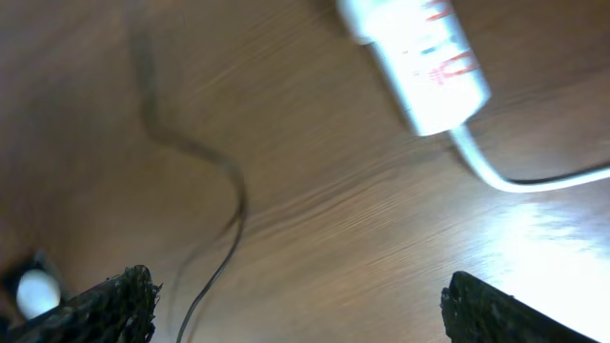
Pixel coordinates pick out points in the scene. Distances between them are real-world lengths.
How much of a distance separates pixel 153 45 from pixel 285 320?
0.338 meters

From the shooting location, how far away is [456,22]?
29.8cm

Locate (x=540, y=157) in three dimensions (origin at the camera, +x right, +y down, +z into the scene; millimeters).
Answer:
(236, -13, 303)

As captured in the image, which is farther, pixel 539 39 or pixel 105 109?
pixel 105 109

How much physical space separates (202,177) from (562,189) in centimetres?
37.1

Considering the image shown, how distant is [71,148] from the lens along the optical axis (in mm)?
356

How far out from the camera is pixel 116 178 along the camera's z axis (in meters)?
0.354

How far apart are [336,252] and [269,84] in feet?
0.633

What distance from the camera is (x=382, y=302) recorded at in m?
0.335

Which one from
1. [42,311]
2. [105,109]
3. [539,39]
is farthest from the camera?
[42,311]

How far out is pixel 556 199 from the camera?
1.001 feet

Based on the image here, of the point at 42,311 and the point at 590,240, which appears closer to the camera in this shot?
the point at 590,240

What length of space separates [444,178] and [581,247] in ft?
0.497

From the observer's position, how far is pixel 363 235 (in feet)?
1.081

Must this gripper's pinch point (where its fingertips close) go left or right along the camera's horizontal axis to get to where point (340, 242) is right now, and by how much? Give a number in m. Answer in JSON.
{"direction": "right", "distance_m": 0.042}

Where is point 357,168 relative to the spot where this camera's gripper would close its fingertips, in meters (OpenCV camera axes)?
(0.058, -0.037, 0.228)

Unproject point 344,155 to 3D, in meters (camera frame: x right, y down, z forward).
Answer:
(0.044, -0.015, 0.323)

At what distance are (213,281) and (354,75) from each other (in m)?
0.274

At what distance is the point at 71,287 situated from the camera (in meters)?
0.375

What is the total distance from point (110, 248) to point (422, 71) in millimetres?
393

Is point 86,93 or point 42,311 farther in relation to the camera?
point 42,311

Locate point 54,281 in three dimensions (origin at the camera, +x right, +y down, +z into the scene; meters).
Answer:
(-0.303, 0.136, 0.375)

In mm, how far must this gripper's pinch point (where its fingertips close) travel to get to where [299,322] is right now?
287

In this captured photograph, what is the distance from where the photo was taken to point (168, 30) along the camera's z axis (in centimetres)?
33.0

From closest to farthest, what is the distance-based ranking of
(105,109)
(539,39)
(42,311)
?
(539,39)
(105,109)
(42,311)

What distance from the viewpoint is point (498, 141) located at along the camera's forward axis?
1.002 ft

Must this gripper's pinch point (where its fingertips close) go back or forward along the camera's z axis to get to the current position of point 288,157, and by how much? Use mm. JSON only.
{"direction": "forward", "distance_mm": 235}
